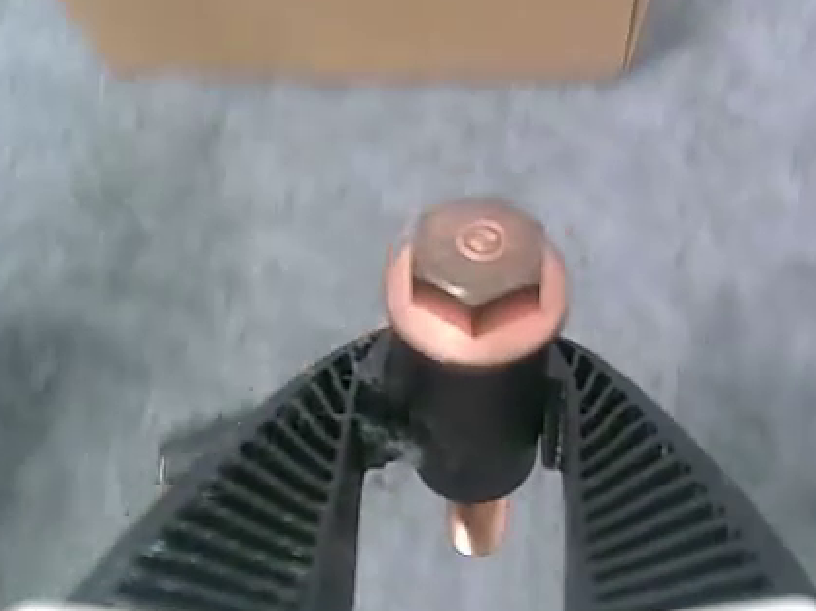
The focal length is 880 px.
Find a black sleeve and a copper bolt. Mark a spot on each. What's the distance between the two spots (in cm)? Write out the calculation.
Black sleeve: pixel (468, 419), depth ≈ 10.9 cm
Copper bolt: pixel (474, 269), depth ≈ 9.5 cm
Offset in the image plane ≈ 2.0 cm
Depth offset = 10.9 − 9.5 = 1.4 cm
Straight-line distance = √(offset in the image plane² + depth offset²) = √(2.0² + 1.4²) = 2.4 cm
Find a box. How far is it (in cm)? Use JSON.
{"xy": [349, 0], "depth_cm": 28.7}
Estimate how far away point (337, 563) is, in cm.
9.1
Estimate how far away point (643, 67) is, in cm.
31.9
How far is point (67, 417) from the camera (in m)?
0.25
